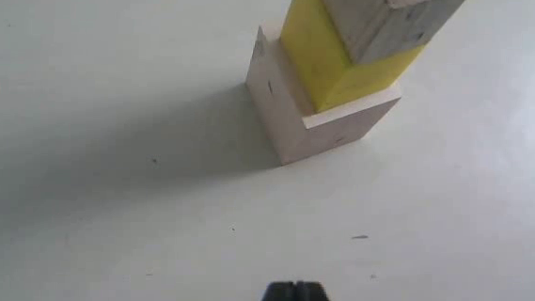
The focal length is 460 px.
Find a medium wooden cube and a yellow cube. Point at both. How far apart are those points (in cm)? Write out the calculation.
Medium wooden cube: pixel (381, 23), depth: about 22.4 cm
Yellow cube: pixel (335, 82), depth: about 27.7 cm
Gap across the image: about 2.3 cm
Depth gap = 27.7 - 22.4 = 5.3 cm
Total distance = sqrt(gap across the image^2 + depth gap^2) = sqrt(2.3^2 + 5.3^2) = 5.8 cm
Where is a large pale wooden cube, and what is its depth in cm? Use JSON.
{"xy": [301, 134], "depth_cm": 32.4}
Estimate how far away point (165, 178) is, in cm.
35.8
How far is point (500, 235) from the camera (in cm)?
41.2
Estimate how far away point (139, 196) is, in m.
0.35
